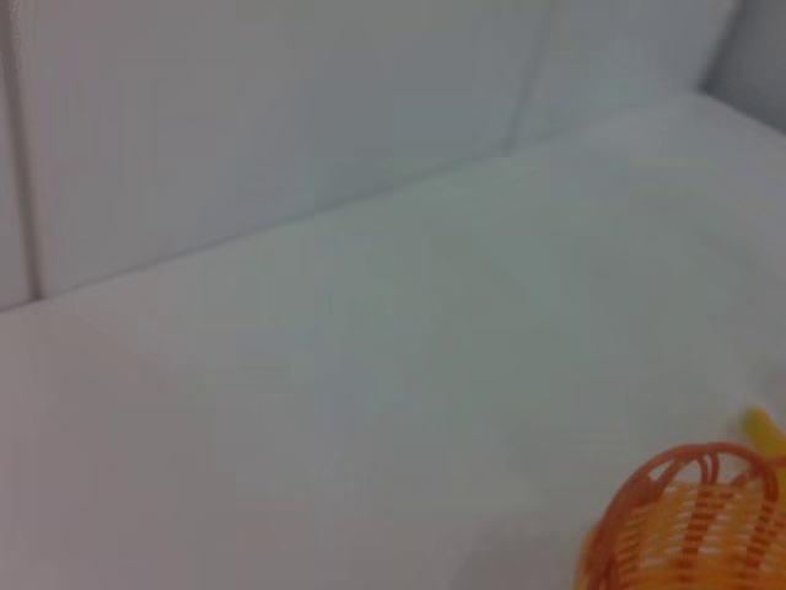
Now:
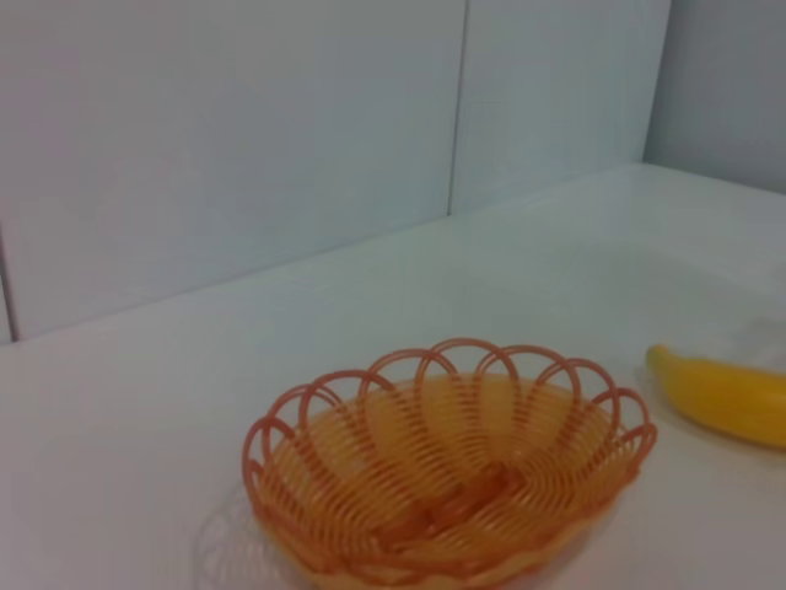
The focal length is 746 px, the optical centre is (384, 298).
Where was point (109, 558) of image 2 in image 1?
out of view
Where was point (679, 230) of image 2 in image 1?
[752, 210]
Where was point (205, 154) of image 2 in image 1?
[276, 86]
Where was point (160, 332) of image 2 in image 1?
[201, 297]
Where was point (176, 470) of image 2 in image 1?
[239, 522]
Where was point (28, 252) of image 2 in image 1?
[59, 201]
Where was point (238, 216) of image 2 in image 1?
[298, 157]
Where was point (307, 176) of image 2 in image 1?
[380, 111]
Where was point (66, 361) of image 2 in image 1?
[96, 333]
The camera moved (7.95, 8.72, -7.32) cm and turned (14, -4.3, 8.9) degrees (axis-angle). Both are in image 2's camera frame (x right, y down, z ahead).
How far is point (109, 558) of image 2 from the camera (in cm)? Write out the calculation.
Match in image 1: out of view, so can't triangulate
Depth ≈ 29.5 cm
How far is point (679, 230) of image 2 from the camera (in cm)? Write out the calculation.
Match in image 1: (752, 210)
Lens distortion: small
Without the rotation = (752, 210) rotated by (-14, 4.3, -8.9) degrees = (816, 330)
Disparity in x = 816 - 679 = 137 px
Pixels from centre = 816 - 384 = 432 px
Depth = (focal length × move right - pixels from centre × move ahead) / disparity = (746 × 7.95 - 432 × (-7.32)) / 137 = (5930.7 - (-3162.24)) / 137 = 9092.94 / 137 = 66.4 cm
